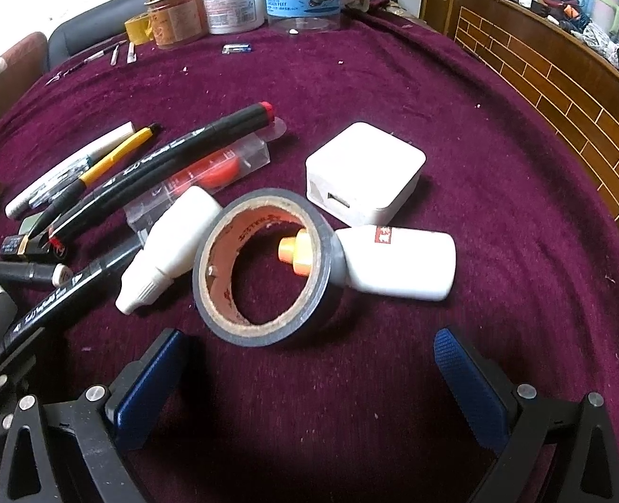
Question: 6 cm: is the point at <365, 350> farther than that from the camera? True or false?
Answer: True

Question: Seen from the camera, which is farther off, the point at <107, 64> or the point at <238, 72>? Reply in plain English.
Answer: The point at <107, 64> lies farther out.

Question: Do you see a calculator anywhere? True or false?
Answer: False

Question: Find the tape roll. Give the pixel, then the depth in centimeters. Don't guess: give 'NOT_FOUND' if it isn't shown.
Answer: <269, 266>, 12.7 cm

